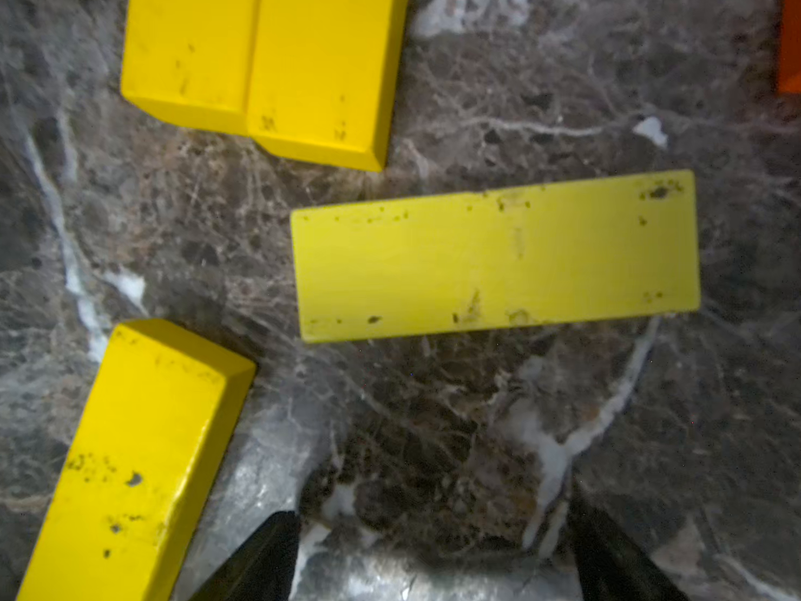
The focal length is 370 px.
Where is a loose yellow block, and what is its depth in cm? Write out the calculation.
Position in the image: (495, 255)
Edge pixels: (296, 275), (697, 240)
Size in the image = sqrt((697 - 296)^2 + (275 - 240)^2) = 403 px
Physical size ≈ 8.9 cm
Depth = focal length * physical size / size in the image = 370 * 8.9 / 403 = 8.2 cm
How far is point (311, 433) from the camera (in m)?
0.10
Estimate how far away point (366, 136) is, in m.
0.08
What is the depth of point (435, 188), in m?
0.09
